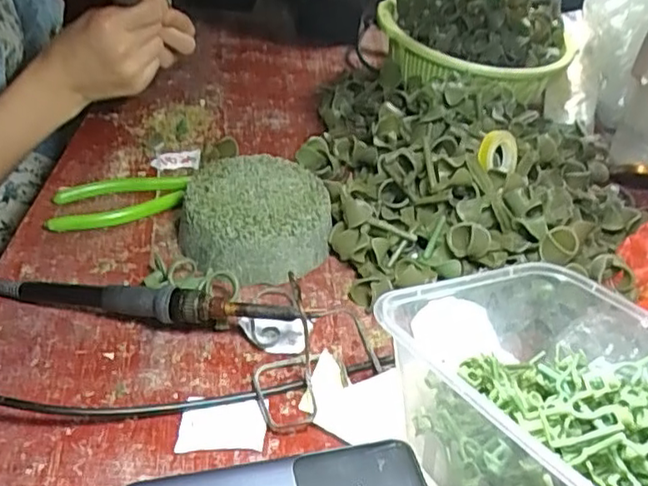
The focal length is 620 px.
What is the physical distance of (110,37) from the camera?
17.56 inches

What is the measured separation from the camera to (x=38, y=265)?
426 mm

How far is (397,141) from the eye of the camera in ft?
1.70

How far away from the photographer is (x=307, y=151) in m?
0.53

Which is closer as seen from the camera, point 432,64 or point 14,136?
point 14,136

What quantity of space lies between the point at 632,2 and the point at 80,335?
609mm

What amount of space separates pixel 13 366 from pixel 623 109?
59.6 cm

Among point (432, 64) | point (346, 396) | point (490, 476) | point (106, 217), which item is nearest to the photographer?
point (490, 476)

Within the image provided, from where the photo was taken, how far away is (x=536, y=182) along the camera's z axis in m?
0.50

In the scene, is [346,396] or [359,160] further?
[359,160]

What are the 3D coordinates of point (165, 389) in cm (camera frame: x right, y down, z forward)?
(-9.1, 8.5, 35.8)

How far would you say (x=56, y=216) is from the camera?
0.46m

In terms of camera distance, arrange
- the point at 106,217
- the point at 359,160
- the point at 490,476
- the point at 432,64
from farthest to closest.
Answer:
the point at 432,64 → the point at 359,160 → the point at 106,217 → the point at 490,476

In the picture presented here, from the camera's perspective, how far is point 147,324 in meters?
0.39

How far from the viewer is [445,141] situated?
48.0 centimetres

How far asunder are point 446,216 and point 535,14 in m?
0.33

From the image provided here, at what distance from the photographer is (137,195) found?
49.3 centimetres

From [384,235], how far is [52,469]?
249mm

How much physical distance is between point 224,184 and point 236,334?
11.2 cm

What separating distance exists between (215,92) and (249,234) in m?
0.29

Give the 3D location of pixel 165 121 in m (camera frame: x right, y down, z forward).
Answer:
(-0.151, -0.116, 0.593)

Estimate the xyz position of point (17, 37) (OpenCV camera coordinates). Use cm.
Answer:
(-28.8, -19.4, 58.8)

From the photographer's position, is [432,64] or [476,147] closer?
[476,147]
